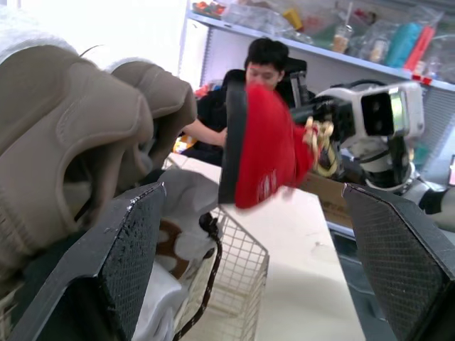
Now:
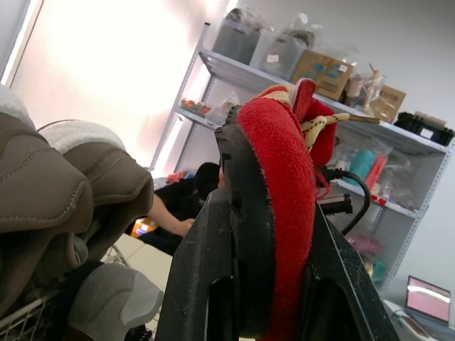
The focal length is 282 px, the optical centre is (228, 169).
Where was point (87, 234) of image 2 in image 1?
[147, 147]
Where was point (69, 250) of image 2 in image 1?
[137, 160]
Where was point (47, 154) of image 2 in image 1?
[104, 77]
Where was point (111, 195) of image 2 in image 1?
[161, 108]
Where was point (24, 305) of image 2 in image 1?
hidden
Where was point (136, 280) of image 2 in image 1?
[198, 178]
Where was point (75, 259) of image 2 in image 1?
[144, 167]
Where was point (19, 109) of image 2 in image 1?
[63, 39]
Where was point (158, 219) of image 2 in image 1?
[195, 134]
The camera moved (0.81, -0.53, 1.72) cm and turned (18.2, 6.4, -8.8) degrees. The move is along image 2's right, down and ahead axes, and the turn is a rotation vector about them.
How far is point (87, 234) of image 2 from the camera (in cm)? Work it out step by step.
Same point in image 1: (147, 147)
Lens distortion: small
Corrected for the turn = (147, 147) rotated by (-18.2, -6.4, 8.8) degrees = (107, 223)
Parallax in x = 107 - 87 = 20 px
Pixels from centre = 107 - 228 = -121 px
Depth = (focal length * move right - pixels from centre * move ahead) / parallax = (282 * 0.81 - (-121) * 1.72) / 20 = (228.42 - (-208.12)) / 20 = 436.54 / 20 = 21.8 cm
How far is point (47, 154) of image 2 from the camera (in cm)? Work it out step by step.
Same point in image 1: (104, 77)
Lens distortion: small
Corrected for the turn = (104, 77) rotated by (-18.2, -6.4, 8.8) degrees = (82, 147)
Parallax in x = 82 - 47 = 35 px
Pixels from centre = 82 - 228 = -146 px
Depth = (focal length * move right - pixels from centre * move ahead) / parallax = (282 * 0.81 - (-146) * 1.72) / 35 = (228.42 - (-251.12)) / 35 = 479.54 / 35 = 13.7 cm
